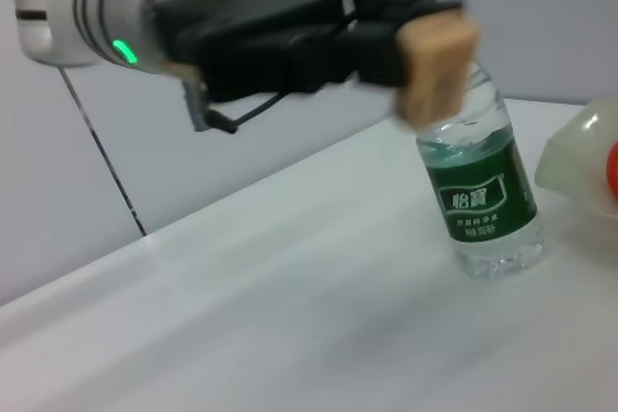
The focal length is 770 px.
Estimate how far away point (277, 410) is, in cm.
44.9
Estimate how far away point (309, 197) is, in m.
0.786
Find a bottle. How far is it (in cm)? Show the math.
Pixel: (468, 151)
Endpoints: (435, 189), (520, 161)
Size in pixels = √((520 - 435)² + (189 - 161)²) = 89 px
Actual size ≈ 5.5 cm
Depth = focal length × actual size / size in pixels = 770 × 5.5 / 89 = 47.6 cm
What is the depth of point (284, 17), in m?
0.341
